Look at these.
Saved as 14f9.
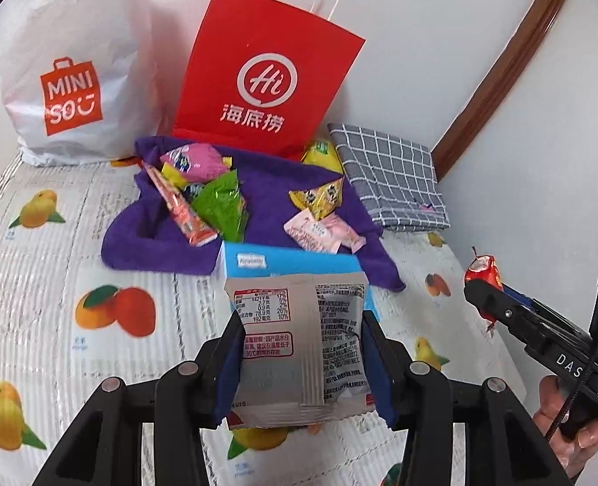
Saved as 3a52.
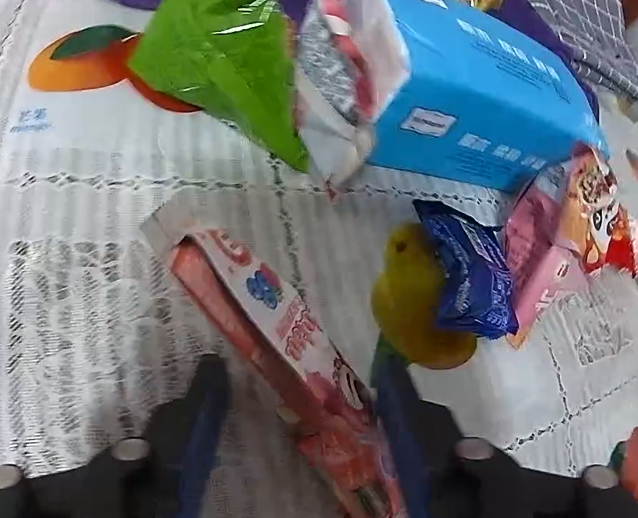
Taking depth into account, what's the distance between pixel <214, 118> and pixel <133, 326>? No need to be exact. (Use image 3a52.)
9 cm

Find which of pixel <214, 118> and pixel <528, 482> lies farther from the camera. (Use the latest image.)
Pixel <214, 118>

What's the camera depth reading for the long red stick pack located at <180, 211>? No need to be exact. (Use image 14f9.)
29 cm

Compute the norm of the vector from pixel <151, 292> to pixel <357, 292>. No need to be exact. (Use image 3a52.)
7 cm

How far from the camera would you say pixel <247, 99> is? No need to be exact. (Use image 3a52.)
15 cm

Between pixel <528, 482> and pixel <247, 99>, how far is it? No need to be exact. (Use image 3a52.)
14 cm

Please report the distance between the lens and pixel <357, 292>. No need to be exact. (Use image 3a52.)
16 cm

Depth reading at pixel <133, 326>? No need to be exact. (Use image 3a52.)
12 cm

